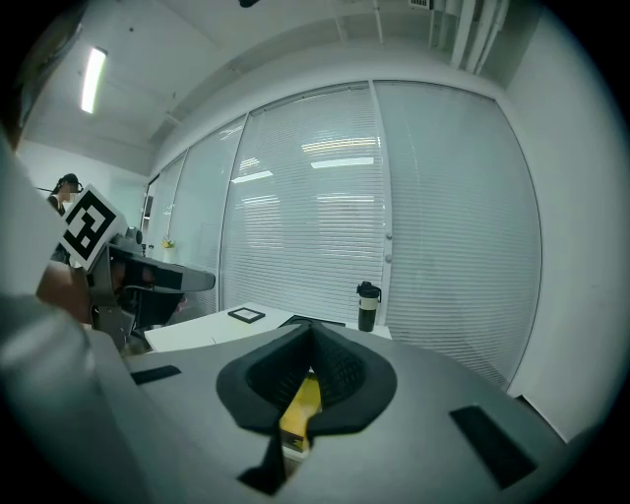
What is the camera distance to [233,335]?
0.45m

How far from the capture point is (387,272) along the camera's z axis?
0.61 m

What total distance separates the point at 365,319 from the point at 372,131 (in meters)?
0.96

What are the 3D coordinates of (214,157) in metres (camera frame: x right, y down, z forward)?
(-0.935, -0.861, 1.084)

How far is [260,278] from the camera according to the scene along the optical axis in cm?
82.5

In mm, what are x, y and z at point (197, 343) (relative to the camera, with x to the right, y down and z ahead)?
(-375, 296, 353)

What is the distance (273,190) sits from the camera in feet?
2.73

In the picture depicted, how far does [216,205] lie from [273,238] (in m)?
0.63

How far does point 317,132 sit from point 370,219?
2.094 ft

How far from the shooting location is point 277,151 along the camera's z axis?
85.3cm

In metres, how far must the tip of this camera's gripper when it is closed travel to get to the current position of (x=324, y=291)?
0.62

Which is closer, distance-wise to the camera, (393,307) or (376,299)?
(376,299)

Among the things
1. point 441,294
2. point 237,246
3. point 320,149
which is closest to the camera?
point 441,294

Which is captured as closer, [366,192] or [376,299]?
[376,299]

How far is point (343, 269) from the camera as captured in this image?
0.69 metres

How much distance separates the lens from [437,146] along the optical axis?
0.56 metres

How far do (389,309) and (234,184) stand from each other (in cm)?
122.9

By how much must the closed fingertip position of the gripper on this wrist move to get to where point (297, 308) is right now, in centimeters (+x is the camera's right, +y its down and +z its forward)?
(-8.5, 25.3, 63.8)

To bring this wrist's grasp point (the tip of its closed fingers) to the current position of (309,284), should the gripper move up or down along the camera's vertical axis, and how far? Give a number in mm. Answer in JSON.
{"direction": "down", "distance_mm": 122}

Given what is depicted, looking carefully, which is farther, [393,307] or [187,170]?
[187,170]

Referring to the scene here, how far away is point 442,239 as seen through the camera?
552 millimetres

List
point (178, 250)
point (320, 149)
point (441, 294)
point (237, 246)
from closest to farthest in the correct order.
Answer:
point (441, 294) < point (320, 149) < point (237, 246) < point (178, 250)

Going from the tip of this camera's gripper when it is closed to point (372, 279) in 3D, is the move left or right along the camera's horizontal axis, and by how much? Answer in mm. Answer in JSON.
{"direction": "right", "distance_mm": 267}

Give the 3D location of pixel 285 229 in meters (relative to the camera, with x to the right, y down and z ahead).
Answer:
(-0.159, -0.110, 0.790)

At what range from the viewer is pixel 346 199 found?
2.299ft

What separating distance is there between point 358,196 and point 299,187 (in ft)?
1.06

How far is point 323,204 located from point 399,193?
0.38 m
